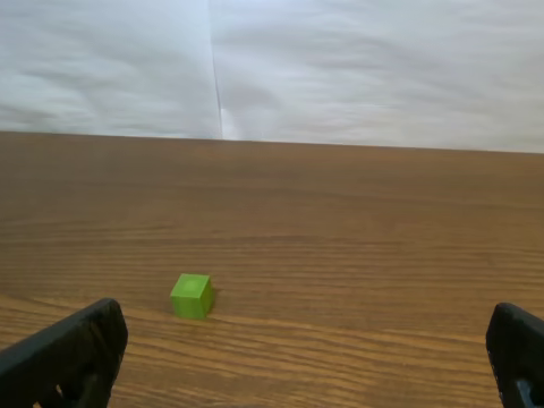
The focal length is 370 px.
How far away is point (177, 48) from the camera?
608mm

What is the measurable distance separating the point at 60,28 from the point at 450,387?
731 millimetres

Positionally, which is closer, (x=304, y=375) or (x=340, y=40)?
(x=304, y=375)

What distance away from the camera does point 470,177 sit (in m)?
0.51

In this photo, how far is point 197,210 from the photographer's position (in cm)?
48.0

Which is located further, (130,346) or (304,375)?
(130,346)

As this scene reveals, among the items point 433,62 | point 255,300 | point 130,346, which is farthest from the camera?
point 433,62

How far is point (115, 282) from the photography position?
374mm

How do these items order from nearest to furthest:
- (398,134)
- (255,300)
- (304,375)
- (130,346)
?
(304,375) → (130,346) → (255,300) → (398,134)

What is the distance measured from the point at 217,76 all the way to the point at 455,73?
0.37 m

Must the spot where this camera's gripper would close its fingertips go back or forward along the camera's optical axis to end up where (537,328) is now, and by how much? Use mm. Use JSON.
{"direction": "back", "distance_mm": 22}

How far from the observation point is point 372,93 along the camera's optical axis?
22.87 inches

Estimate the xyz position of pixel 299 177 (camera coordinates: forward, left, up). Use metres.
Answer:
(0.540, -0.042, 0.039)

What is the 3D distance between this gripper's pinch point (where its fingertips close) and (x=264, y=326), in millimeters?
225

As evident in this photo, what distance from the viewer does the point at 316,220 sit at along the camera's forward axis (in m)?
0.44

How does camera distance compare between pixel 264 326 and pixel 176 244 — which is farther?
pixel 176 244

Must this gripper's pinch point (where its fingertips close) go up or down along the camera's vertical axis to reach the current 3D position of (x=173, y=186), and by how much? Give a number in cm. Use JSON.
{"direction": "up", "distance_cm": 5.6}

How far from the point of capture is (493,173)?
1.702 feet

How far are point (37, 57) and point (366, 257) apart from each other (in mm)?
650

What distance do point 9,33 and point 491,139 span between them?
817 millimetres

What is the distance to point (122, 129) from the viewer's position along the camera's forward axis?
0.71 m

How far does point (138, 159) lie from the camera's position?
622 millimetres

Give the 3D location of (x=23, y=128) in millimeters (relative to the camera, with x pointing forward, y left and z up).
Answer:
(756, 476, 145)

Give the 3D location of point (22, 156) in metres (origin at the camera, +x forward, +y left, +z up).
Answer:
(0.653, 0.413, 0.078)

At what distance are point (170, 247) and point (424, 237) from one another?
28.1 cm

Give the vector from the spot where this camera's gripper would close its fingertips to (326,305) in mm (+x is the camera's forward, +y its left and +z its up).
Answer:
(229, -40, -59)

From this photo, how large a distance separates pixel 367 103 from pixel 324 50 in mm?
107
